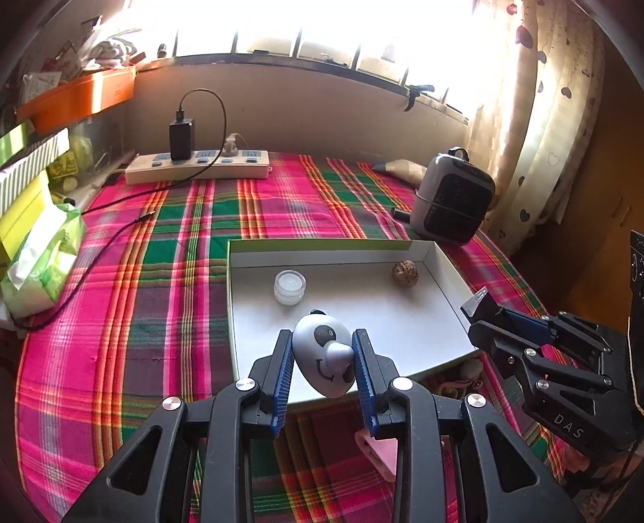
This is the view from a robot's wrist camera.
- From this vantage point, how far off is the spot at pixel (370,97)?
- 479 millimeters
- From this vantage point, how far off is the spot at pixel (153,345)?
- 159 millimeters
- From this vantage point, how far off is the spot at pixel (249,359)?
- 173 millimeters
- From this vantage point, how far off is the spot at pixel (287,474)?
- 123 millimeters
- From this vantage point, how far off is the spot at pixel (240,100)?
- 427 millimeters
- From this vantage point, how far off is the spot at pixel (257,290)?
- 221 millimeters
